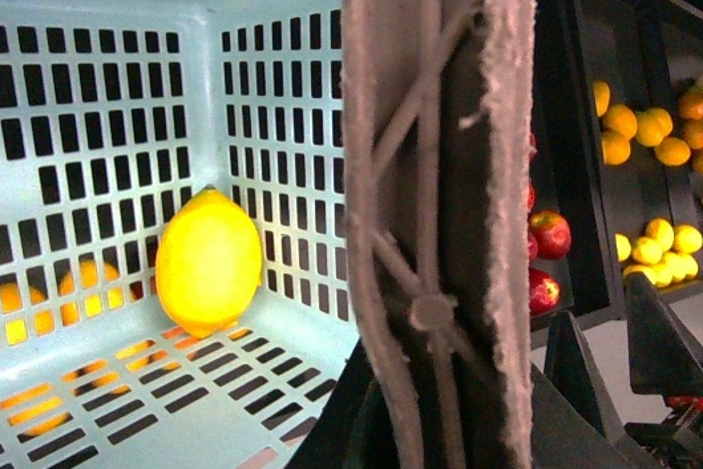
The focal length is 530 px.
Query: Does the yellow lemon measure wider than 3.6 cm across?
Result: Yes.
